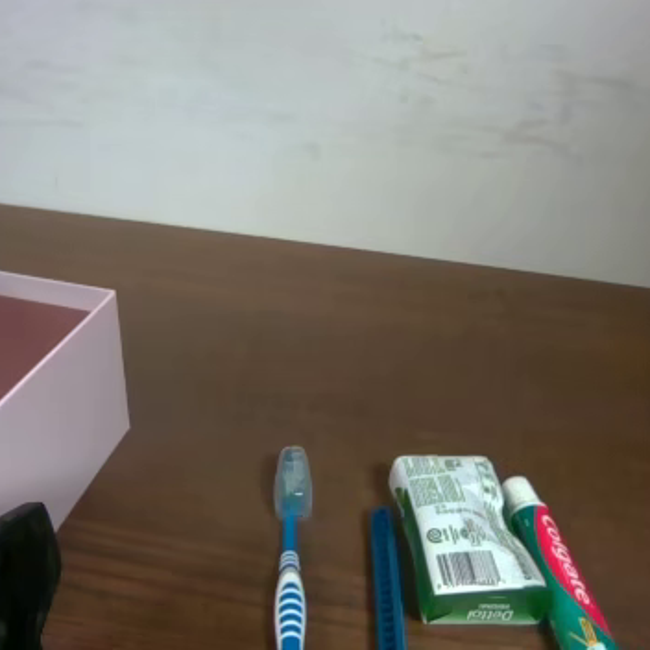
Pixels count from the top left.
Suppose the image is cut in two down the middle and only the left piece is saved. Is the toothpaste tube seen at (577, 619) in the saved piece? No
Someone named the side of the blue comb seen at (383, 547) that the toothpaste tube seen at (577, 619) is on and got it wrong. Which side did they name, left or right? Left
